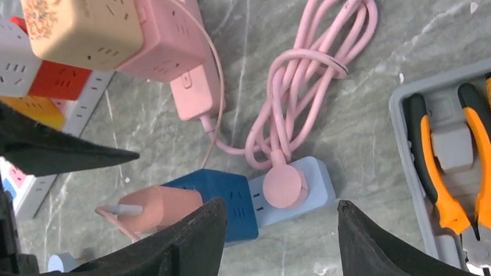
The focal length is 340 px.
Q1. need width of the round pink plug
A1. Approx. 1.5 inches.

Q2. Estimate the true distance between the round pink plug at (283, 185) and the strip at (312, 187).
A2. Approx. 1.0 inches.

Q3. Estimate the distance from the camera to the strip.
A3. Approx. 11.1 inches.

